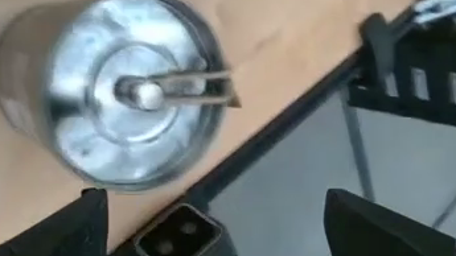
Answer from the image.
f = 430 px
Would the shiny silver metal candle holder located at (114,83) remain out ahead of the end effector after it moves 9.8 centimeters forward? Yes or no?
No
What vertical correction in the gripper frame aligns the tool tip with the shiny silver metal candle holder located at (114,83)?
Up by 2.1 centimeters
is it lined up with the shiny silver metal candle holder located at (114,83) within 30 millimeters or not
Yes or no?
No
